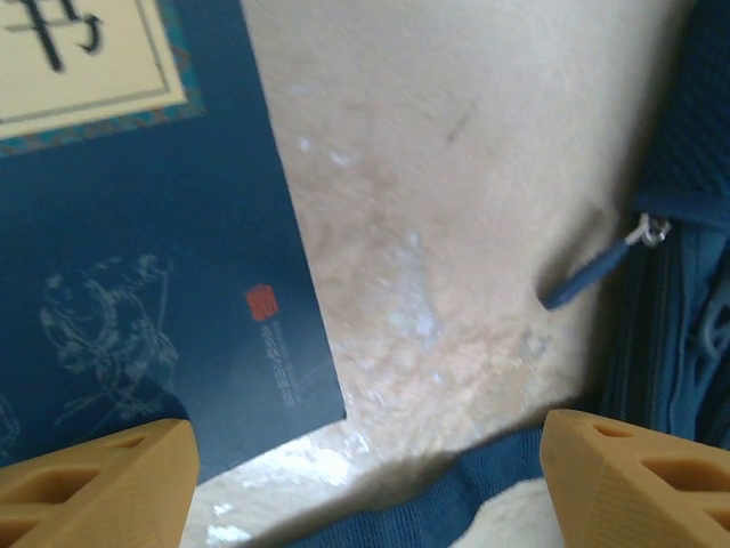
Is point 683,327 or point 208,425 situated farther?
point 683,327

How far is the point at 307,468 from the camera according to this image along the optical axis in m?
0.122

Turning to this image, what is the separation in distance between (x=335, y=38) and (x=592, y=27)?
81 millimetres

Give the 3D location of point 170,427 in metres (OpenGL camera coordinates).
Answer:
(-0.036, -0.029, -0.085)

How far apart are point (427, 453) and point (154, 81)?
0.124 meters

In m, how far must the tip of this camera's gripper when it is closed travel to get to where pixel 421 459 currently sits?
0.055

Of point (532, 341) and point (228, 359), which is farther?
point (532, 341)

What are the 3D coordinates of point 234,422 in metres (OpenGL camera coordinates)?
(-0.029, -0.034, -0.103)

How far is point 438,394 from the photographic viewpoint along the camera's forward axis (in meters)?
0.137

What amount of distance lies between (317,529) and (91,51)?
12.8 cm

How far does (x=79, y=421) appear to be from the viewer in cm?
8.7

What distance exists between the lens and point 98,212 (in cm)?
8.2

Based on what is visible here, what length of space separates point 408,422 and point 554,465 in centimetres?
5.2

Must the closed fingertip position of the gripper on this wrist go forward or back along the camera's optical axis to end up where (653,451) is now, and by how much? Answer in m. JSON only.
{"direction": "back", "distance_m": 0.022}

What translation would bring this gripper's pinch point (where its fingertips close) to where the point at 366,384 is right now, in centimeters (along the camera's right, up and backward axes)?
(0.0, 0.4, -3.1)

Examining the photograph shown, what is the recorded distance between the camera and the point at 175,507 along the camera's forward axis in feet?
0.279

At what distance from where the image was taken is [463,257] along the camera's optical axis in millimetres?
128

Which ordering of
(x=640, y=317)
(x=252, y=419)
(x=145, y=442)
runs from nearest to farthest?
(x=145, y=442)
(x=252, y=419)
(x=640, y=317)

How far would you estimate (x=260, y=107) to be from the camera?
92mm

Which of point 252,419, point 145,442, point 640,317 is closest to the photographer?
point 145,442

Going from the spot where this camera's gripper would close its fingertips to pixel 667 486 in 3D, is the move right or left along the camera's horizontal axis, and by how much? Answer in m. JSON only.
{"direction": "right", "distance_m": 0.040}

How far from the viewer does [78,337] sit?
0.084 m

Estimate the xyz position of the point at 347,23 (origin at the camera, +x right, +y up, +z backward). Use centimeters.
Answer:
(-0.3, 5.5, -9.8)

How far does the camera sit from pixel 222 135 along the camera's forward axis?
0.293ft

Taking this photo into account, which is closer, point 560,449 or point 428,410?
point 560,449

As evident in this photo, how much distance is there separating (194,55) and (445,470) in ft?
0.448

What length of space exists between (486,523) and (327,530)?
6.9 centimetres
